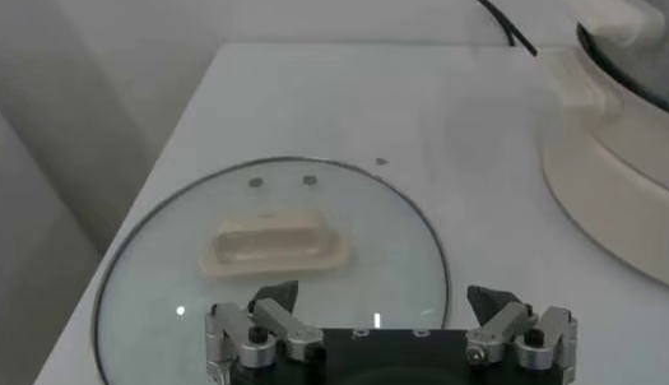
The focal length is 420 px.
How far do you reckon pixel column 533, row 60 is from pixel column 616, row 162? [inches]
13.2 inches
Pixel column 608, row 261 or pixel column 533, row 60: which one is farther away from the camera?
pixel column 533, row 60
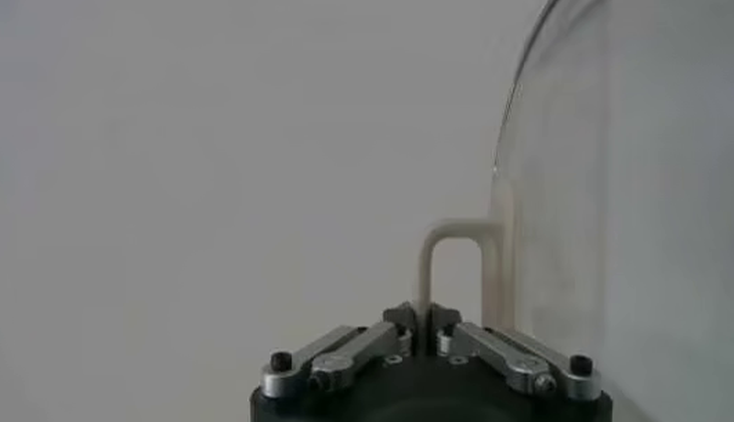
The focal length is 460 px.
How far do you reckon pixel column 199, row 251 is from pixel column 213, row 97? [inches]
7.4 inches
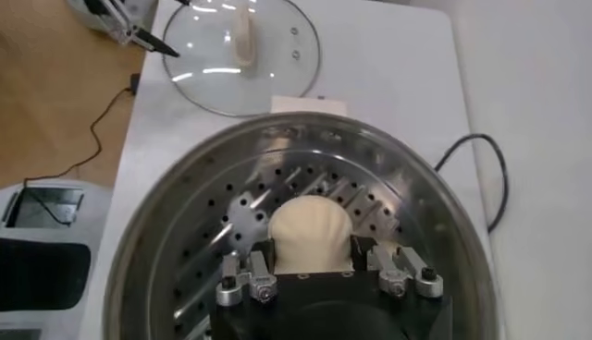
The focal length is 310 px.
How far do you reckon pixel column 429, row 52 is from pixel column 399, row 175? [inches]
16.3 inches
